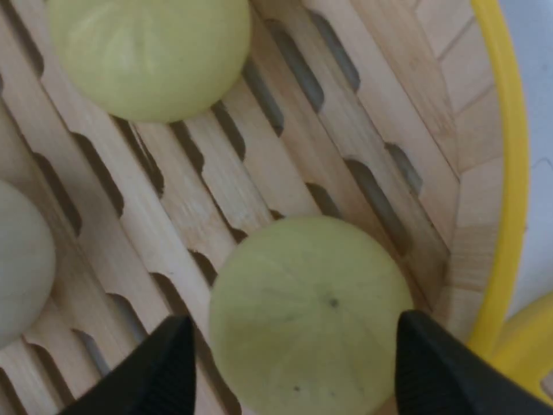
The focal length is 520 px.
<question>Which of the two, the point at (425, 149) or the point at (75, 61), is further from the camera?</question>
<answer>the point at (425, 149)</answer>
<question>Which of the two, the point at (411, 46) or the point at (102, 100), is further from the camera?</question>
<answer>the point at (411, 46)</answer>
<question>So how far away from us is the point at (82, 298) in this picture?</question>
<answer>0.155 metres</answer>
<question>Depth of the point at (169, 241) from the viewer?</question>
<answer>0.158 metres</answer>
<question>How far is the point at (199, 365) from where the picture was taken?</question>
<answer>0.154 metres</answer>
